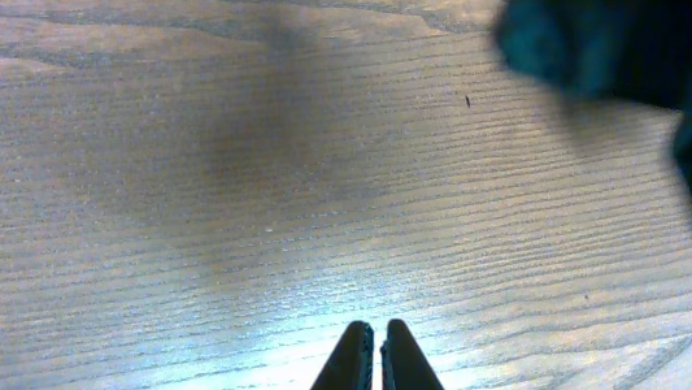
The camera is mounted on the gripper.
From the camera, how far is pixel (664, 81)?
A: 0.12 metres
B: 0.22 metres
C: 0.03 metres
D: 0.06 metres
B: 0.22 metres
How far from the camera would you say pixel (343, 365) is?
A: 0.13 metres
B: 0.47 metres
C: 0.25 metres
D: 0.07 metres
D: 0.07 metres
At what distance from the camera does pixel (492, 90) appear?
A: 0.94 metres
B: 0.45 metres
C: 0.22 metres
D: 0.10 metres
C: 0.22 metres
